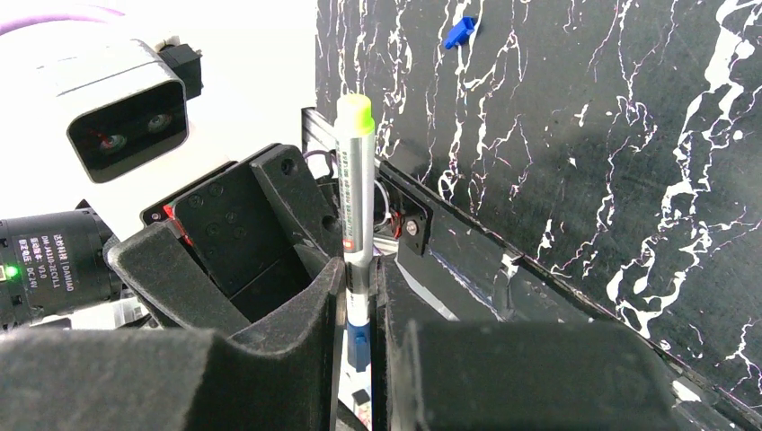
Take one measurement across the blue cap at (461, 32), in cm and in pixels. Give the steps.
True size ≈ 3.5 cm
Edges: (446, 48), (474, 20)
Apparent size = √((474 - 446)² + (48 - 20)²) = 40 px
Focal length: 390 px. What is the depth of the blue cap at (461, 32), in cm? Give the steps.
Distance = focal length × true size / apparent size = 390 × 3.5 / 40 = 34.1 cm
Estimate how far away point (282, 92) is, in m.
0.704
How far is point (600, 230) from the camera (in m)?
0.287
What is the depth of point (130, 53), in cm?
13.7
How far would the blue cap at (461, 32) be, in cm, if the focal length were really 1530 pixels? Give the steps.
Distance = focal length × true size / apparent size = 1530 × 3.5 / 40 = 133.9 cm
